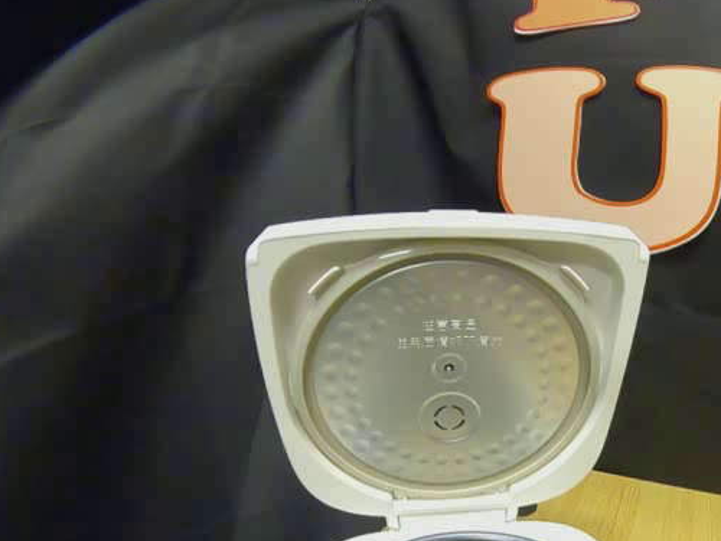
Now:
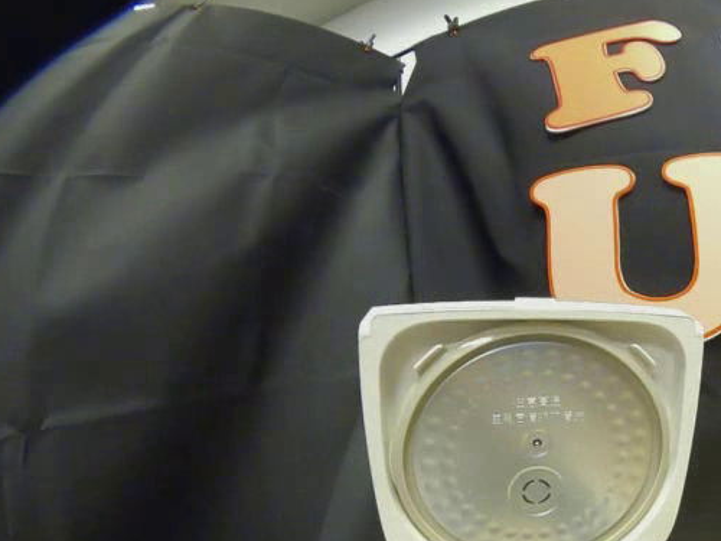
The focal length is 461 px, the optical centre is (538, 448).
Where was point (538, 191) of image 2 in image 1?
[496, 89]
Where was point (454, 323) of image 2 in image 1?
[355, 244]
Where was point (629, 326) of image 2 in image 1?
[561, 246]
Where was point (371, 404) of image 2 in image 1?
[264, 330]
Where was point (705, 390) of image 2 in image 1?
[652, 306]
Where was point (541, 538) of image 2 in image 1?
[456, 464]
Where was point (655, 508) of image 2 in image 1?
[580, 437]
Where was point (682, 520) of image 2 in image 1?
[610, 446]
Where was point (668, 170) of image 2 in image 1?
[644, 78]
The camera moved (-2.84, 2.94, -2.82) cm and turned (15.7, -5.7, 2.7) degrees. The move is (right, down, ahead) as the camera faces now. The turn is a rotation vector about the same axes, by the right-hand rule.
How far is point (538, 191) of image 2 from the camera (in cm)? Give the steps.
In image 1: (496, 89)
Lens distortion: too large to triangulate
Depth by eye ≈ 61.8 cm
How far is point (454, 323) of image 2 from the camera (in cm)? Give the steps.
In image 1: (355, 244)
Lens distortion: too large to triangulate
Depth by eye ≈ 28.9 cm
